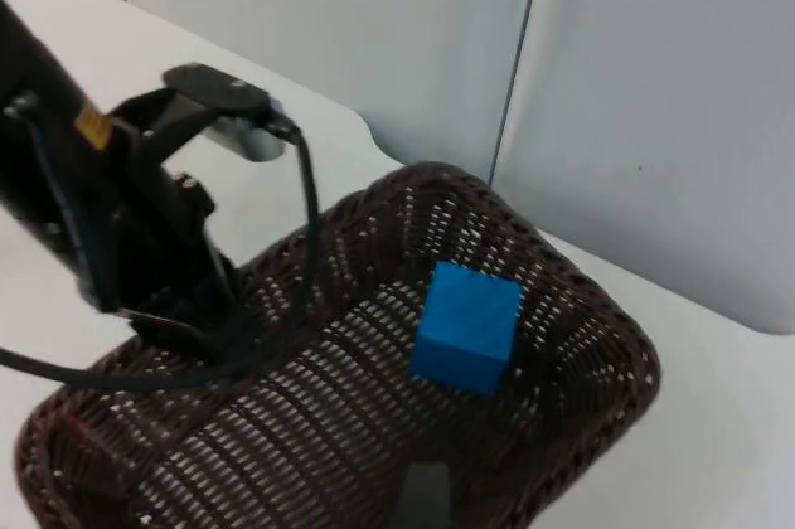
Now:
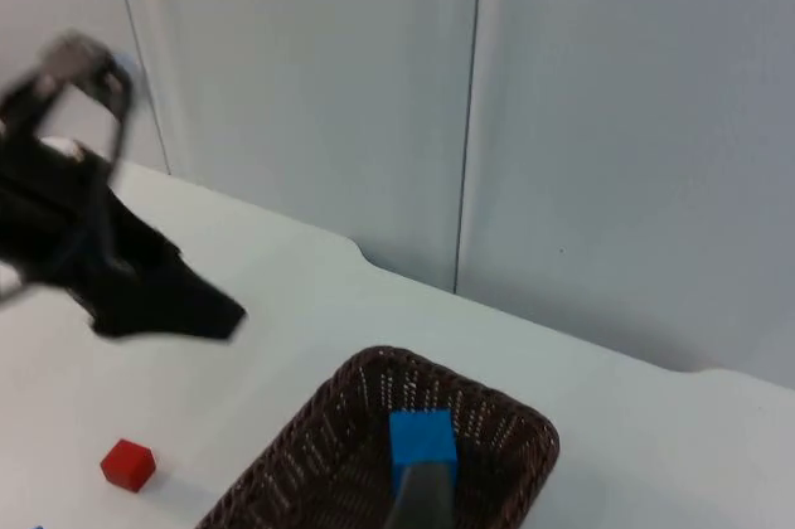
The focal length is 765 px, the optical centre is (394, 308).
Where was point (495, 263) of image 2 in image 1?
[546, 171]
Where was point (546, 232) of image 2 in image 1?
[623, 144]
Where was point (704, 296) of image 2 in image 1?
out of view
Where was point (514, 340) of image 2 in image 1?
hidden
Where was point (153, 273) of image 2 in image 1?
moved
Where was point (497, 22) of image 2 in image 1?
out of view
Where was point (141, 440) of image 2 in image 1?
hidden
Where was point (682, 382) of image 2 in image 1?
[768, 347]
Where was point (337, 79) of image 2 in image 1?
out of view
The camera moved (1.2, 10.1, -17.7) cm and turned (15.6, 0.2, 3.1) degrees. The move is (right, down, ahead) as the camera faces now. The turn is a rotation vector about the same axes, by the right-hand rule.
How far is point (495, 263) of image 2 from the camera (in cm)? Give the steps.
Same point in image 1: (546, 171)
Lens distortion: small
With the camera's turn undone = (546, 171) rotated by (-15.6, -0.2, -3.1) degrees = (539, 373)
Disparity in y = 373 - 263 = 110 px
Pixels from centre = 373 - 308 = 65 px
Depth = (focal length × move down - pixels from centre × move ahead) / disparity = (765 × 10.1 - 65 × (-17.7)) / 110 = (7726.5 - (-1150.5)) / 110 = 8877 / 110 = 80.7 cm
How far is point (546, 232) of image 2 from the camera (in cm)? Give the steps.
Same point in image 1: (623, 144)
Lens distortion: small
With the camera's turn undone = (623, 144) rotated by (-15.6, -0.2, -3.1) degrees = (612, 343)
Disparity in y = 343 - 232 = 111 px
Pixels from centre = 343 - 308 = 35 px
Depth = (focal length × move down - pixels from centre × move ahead) / disparity = (765 × 10.1 - 35 × (-17.7)) / 111 = (7726.5 - (-619.5)) / 111 = 8346 / 111 = 75.2 cm
